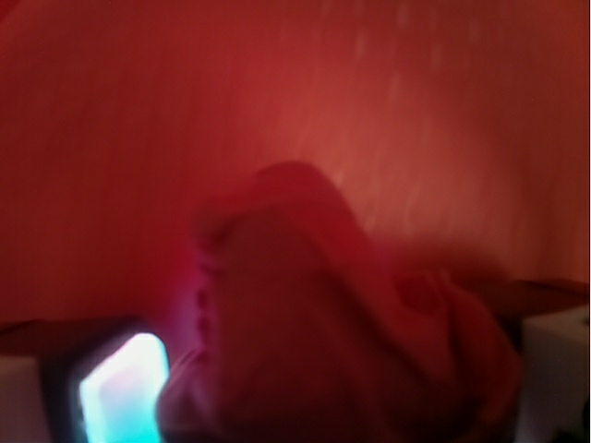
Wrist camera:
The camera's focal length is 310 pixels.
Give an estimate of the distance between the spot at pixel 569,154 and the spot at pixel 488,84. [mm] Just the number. 27
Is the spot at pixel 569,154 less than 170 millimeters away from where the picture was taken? Yep.
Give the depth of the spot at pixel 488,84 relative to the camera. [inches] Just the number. 2.7
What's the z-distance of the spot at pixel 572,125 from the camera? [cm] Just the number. 6.8
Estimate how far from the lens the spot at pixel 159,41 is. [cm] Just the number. 6.9
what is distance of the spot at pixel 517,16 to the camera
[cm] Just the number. 6.6
